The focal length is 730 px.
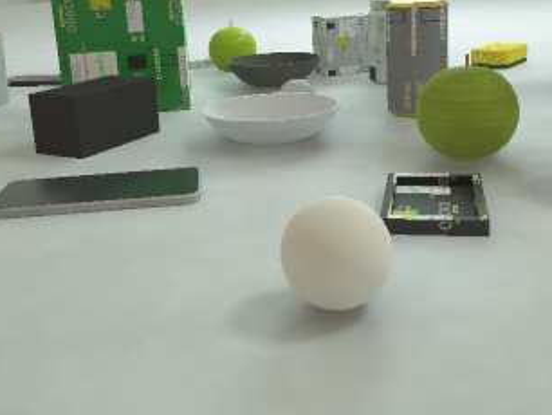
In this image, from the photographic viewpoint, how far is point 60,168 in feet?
2.183

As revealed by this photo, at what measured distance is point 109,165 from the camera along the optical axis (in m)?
0.668

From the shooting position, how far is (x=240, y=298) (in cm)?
39.5

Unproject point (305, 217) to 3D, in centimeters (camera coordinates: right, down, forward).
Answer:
(1.4, 0.5, 35.8)

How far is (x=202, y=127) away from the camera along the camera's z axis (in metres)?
0.796

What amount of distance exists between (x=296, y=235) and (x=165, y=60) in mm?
567

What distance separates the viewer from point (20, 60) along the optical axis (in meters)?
1.502

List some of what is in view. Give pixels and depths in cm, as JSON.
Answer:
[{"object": "can", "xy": [414, 49], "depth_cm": 75.3}, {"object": "box", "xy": [121, 13], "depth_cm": 84.8}]

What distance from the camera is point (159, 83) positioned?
87.9 cm

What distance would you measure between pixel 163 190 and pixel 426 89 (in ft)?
0.760

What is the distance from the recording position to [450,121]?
58.2 centimetres

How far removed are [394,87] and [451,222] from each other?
35.1 centimetres

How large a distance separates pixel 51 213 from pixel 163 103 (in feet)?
1.221

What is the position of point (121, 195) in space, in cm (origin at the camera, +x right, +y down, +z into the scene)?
(-11.6, -0.9, 55.0)

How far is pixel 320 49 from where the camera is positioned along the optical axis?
1.082m
